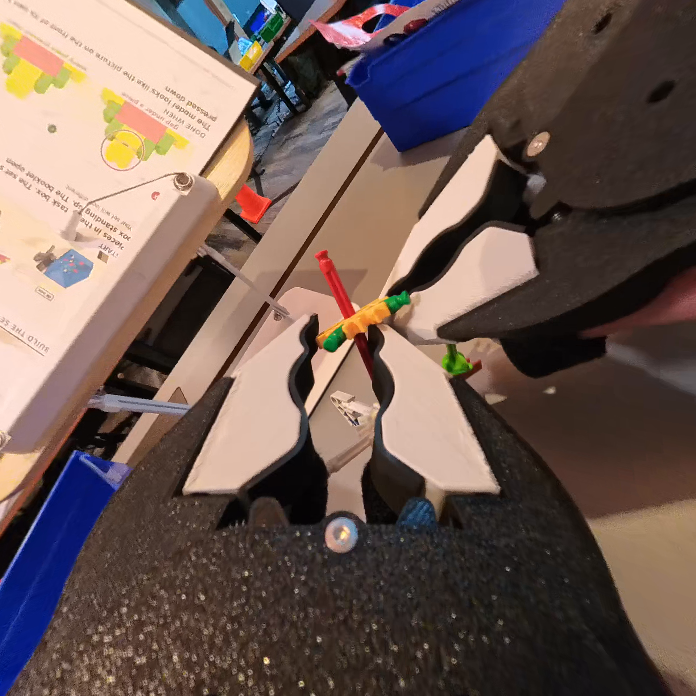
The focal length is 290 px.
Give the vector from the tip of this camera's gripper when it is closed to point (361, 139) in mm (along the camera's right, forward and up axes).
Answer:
(22, 333, 332)

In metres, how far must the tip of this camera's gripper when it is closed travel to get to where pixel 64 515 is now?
0.394

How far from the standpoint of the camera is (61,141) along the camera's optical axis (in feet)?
0.664

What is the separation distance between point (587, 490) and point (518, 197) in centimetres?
14.2

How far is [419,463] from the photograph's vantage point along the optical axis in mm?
67

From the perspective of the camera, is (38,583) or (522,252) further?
(38,583)

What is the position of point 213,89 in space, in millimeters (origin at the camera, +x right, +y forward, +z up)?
(-94, 204, 180)

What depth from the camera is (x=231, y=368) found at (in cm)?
40.7

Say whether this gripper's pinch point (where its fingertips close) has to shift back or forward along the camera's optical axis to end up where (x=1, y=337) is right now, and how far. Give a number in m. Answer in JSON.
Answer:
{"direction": "forward", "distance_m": 0.042}

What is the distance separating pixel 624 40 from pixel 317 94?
4.988 m

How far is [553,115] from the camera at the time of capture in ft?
0.248

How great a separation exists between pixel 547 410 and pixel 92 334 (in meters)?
0.277

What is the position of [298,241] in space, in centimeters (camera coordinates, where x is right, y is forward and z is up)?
(-7.6, 45.4, 16.6)

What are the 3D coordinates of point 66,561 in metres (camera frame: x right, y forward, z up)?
(-0.300, 0.311, -0.228)

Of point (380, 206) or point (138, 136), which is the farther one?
point (380, 206)

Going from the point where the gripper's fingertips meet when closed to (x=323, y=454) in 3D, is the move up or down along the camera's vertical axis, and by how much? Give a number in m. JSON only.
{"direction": "down", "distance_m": 0.106}

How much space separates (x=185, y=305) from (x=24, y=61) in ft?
3.824

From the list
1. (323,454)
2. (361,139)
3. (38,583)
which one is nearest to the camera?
(323,454)

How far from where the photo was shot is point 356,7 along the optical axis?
5.321 feet

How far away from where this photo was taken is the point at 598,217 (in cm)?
6.5

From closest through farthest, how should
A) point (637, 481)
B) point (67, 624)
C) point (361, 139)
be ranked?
point (67, 624) → point (637, 481) → point (361, 139)

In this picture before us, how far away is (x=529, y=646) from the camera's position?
0.130 ft

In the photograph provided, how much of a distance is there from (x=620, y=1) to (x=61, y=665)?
0.159 m

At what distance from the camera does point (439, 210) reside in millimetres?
120

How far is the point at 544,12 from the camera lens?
22.4 cm

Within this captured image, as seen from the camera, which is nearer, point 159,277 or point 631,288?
point 631,288

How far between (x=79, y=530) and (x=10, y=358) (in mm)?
242
